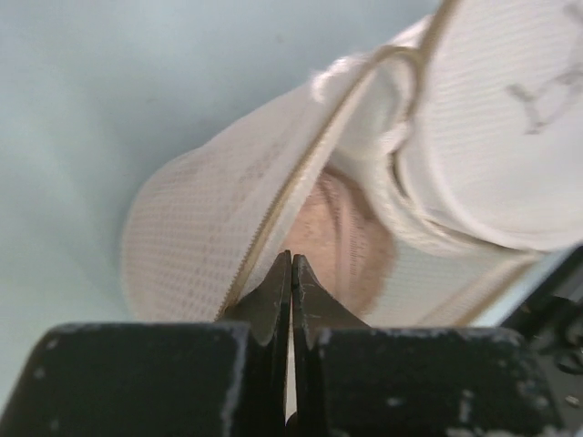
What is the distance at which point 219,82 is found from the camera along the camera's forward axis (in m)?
0.267

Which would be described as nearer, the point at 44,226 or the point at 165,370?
the point at 165,370

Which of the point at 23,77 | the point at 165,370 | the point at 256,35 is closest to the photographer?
the point at 165,370

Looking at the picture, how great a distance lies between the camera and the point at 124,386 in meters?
0.031

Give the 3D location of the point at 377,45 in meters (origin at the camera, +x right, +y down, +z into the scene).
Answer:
(0.071, -0.150, 0.301)

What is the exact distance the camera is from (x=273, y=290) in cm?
10.1

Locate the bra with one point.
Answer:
(342,237)

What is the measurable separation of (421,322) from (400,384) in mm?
295

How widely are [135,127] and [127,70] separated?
1.60 inches

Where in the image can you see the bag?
(201,247)

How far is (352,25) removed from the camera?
0.967 ft

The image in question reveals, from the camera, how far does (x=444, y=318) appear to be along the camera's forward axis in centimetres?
30.3

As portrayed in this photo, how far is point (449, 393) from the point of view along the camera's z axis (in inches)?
1.20

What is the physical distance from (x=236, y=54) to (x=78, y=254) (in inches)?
7.29

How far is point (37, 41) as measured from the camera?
0.235 meters

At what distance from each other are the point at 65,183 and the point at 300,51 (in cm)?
20.0

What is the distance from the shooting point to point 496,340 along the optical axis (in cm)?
3.4

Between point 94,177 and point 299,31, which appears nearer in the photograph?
point 94,177

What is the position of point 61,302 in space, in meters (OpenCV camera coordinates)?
(-0.161, 0.056, 0.243)
